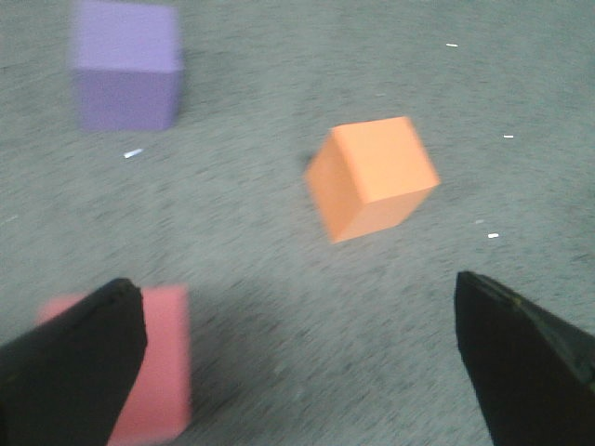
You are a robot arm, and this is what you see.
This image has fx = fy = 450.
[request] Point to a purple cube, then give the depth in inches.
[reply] <125, 75>, 11.2 inches
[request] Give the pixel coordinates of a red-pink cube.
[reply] <159, 363>
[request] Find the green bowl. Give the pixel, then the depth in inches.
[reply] no green bowl visible
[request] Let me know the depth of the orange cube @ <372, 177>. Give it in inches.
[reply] 11.5 inches
